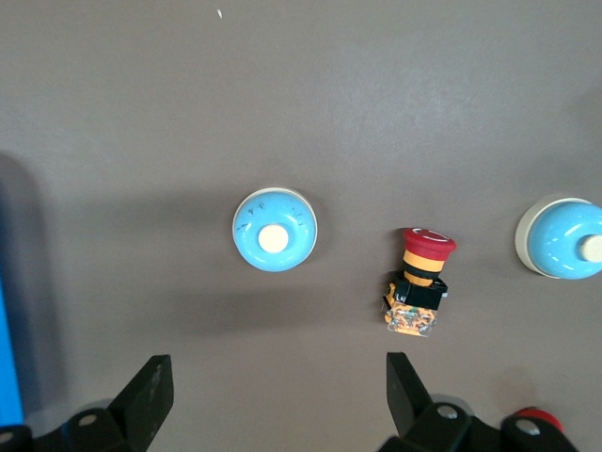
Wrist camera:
left or right for the red push button
right
how much further forward from fingertips to the red push button
[cm]
10.3 centimetres
What is the full left/right, up/down, forward/back move of the jaws toward the blue bell? [cm]
0.8 centimetres left, 4.8 centimetres up and 8.6 centimetres forward
